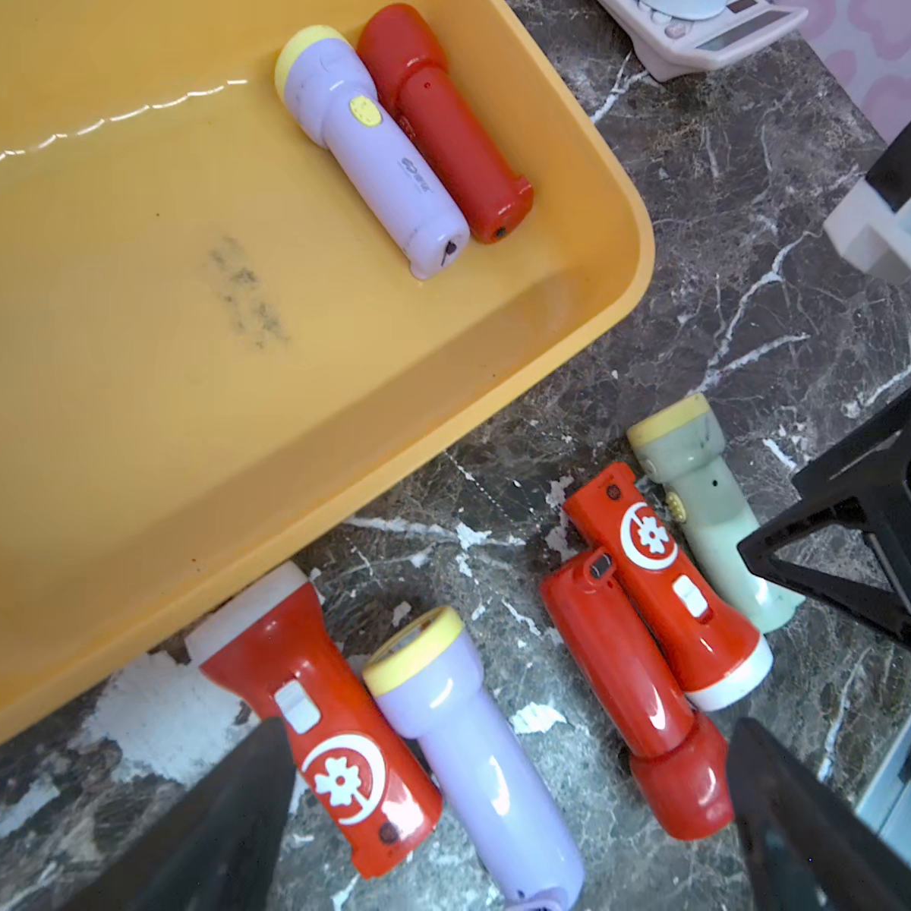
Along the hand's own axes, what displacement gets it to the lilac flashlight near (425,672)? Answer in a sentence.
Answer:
In the end effector's own frame, reaching the lilac flashlight near (425,672) takes a move of 33 mm to the left, 73 mm down and 78 mm forward.
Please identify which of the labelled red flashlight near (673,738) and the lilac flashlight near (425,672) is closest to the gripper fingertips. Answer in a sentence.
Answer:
The lilac flashlight is nearest.
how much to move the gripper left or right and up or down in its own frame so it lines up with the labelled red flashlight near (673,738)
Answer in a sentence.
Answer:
Move the gripper 72 mm to the right and 120 mm down.
